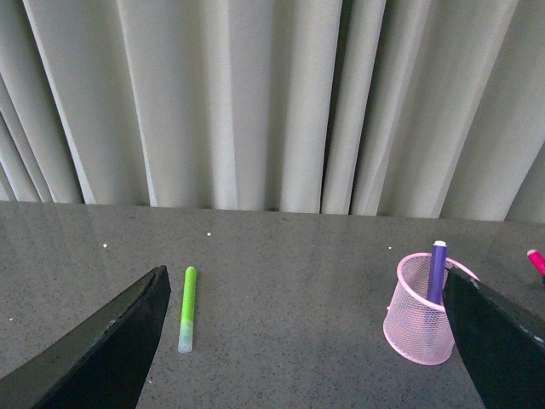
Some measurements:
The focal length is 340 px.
What advance is still needed to bring the fingertips level with the purple pen? ~9.2 inches
Where does the lime-green marker sit relative to the end effector, in its frame, along all three axes? Left by 4.6 inches, down by 10.0 inches, forward by 9.4 inches
The purple pen on the left side of the tool? Answer yes or no. No
